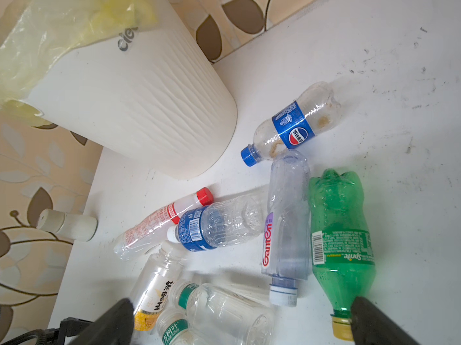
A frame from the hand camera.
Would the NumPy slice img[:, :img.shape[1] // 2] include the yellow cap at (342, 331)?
no
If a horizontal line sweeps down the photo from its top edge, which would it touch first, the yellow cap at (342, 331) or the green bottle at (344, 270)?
the green bottle
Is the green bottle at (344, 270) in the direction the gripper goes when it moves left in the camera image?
no
